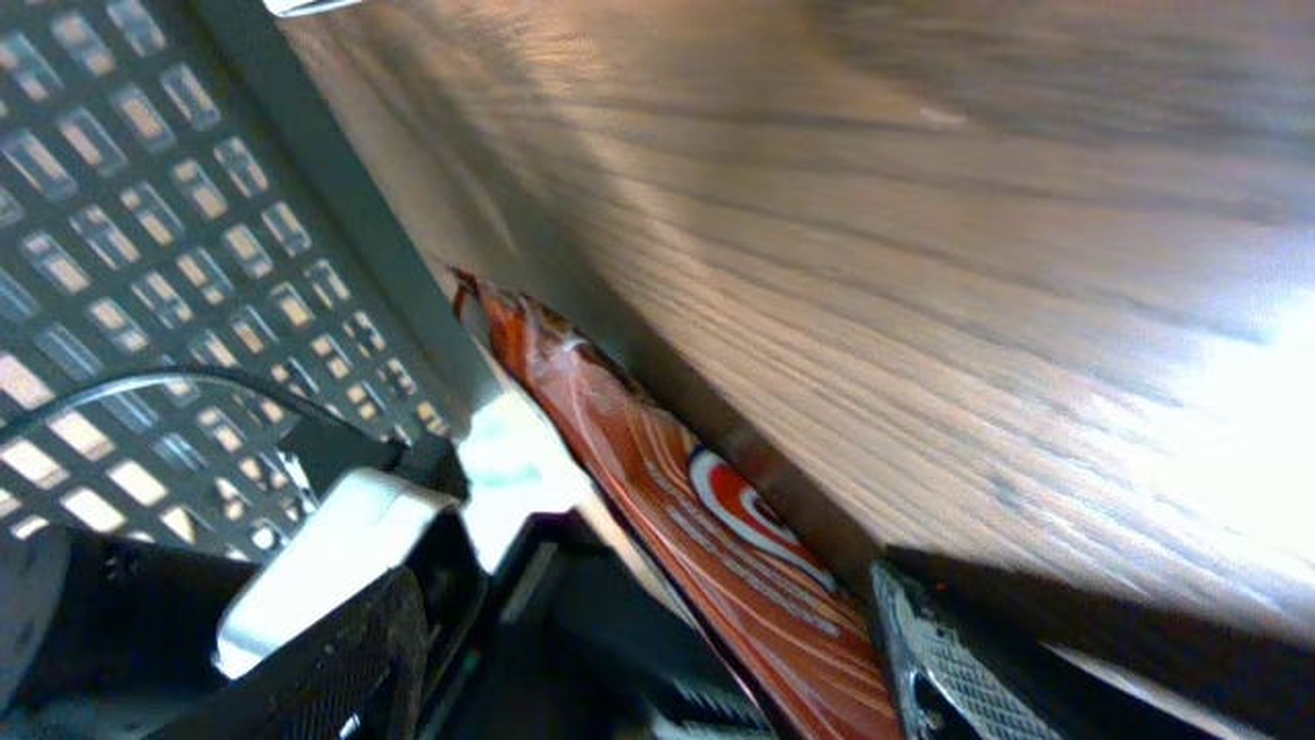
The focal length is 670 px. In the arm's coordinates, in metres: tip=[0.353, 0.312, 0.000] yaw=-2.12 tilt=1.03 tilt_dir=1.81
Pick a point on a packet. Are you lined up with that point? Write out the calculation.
Packet: at (718, 537)
Going straight down, the gripper lands at: (791, 487)
Error right in the picture: about -0.003 m
Error up in the picture: about -0.010 m
Picture right, in the arm's axes = (cos(yaw), sin(yaw)) = (cos(-2.12), sin(-2.12)) = (-0.522, -0.853)
Picture up, in the arm's axes = (-sin(yaw), cos(yaw)) = (0.853, -0.522)
Move = error right * picture right + error up * picture up = -0.003 * (-0.522, -0.853) + (-0.010) * (0.853, -0.522) = (-0.007, 0.008) m
New position = tip + move = (0.353, 0.312) + (-0.007, 0.008) = (0.346, 0.320) m
Length of the move = sqrt((-0.007)^2 + 0.008^2) = 0.011 m
Lined up (within 0.02 m)? 0.011 < 0.02, so yes
